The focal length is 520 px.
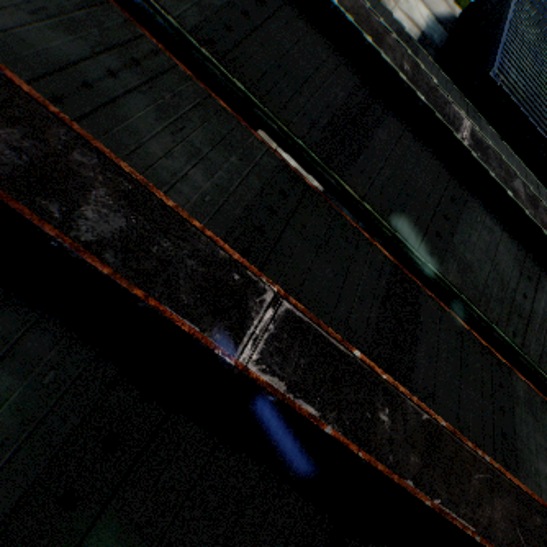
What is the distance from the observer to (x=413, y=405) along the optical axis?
2.84m

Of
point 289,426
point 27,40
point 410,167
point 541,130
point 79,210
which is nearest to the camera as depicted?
point 79,210

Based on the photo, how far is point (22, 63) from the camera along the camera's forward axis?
2.86m

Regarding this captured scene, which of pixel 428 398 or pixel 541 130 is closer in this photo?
pixel 428 398

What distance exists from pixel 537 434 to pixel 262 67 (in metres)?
3.57

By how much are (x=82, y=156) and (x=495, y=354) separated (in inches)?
133

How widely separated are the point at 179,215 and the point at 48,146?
0.58m

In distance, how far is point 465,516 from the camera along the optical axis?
104 inches

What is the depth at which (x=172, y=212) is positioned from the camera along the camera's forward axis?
2.62 meters

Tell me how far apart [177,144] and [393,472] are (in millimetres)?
2180

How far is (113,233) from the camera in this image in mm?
2396

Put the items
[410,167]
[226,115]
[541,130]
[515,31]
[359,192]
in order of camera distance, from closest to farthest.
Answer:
[226,115] < [359,192] < [410,167] < [541,130] < [515,31]

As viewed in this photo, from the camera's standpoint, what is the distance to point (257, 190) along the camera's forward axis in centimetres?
344

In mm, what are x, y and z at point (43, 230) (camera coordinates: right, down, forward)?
(-865, -149, 2239)

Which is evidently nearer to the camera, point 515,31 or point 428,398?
point 428,398

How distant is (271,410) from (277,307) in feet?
1.69

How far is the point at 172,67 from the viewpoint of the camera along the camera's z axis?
3670 millimetres

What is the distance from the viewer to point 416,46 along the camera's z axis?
623 centimetres

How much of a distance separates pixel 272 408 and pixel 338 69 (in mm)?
3217

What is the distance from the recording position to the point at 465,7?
20.5 meters

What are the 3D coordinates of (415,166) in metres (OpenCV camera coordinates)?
(1.29, -0.94, 4.66)

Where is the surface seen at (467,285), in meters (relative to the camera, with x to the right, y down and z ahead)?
(1.71, 0.12, 4.40)

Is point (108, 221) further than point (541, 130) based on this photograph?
No
